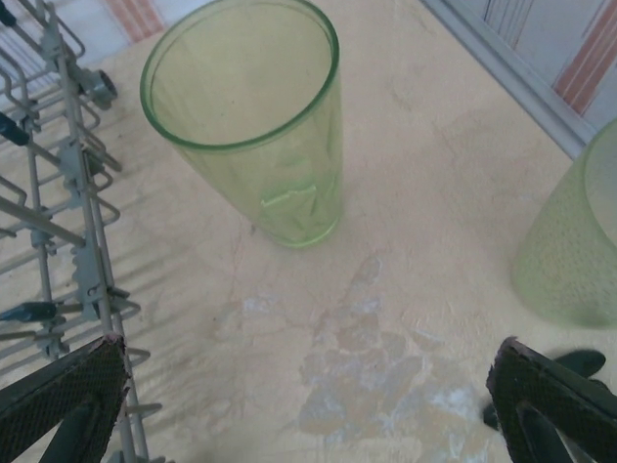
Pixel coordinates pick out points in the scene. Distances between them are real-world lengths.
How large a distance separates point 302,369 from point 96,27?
384 mm

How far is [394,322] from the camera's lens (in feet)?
0.788

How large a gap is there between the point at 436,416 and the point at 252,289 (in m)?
0.136

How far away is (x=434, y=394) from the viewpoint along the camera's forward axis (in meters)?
0.222

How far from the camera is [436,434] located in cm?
21.4

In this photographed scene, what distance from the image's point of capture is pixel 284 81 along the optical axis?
20.1 centimetres

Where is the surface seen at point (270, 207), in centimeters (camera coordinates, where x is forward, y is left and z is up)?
(19.3, 1.9, 1.2)

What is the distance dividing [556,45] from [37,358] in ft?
1.500

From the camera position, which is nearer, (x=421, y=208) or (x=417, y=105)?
(x=421, y=208)

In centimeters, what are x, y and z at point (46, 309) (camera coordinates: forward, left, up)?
(16.2, 11.2, -3.3)

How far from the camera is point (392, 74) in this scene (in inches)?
12.36

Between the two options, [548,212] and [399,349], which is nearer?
[548,212]

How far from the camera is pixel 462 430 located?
8.39 inches

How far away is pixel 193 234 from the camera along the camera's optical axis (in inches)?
11.30

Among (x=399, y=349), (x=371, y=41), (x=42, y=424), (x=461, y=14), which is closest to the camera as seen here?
(x=42, y=424)

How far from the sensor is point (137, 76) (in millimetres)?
363

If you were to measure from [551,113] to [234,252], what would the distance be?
0.287 metres

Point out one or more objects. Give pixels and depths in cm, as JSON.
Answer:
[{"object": "tall tumbler", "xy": [253, 124], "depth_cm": 21.9}, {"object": "frosted cup", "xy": [576, 241], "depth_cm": 14.6}]
